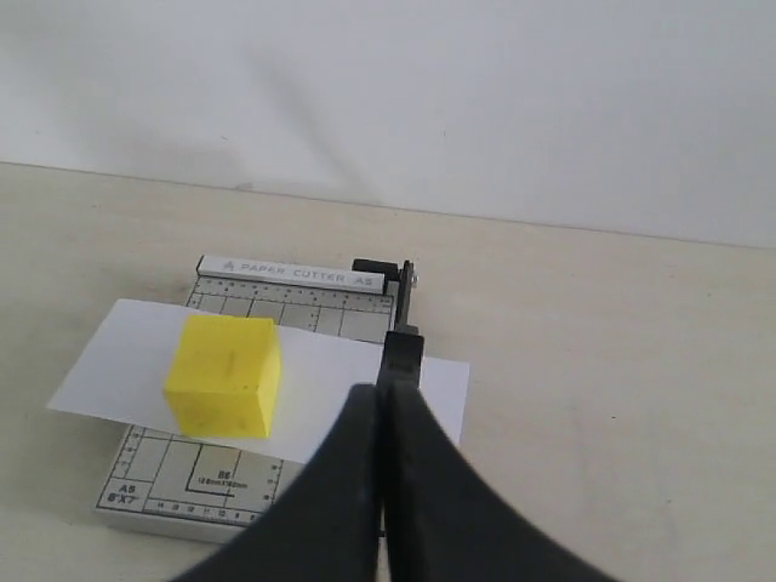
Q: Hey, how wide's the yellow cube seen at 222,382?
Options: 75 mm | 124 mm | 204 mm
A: 75 mm
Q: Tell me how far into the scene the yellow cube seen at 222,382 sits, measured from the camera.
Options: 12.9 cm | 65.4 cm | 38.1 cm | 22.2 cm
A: 38.1 cm
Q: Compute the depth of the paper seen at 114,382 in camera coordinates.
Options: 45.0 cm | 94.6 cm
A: 45.0 cm
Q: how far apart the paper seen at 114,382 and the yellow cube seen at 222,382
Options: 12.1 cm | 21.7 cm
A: 12.1 cm
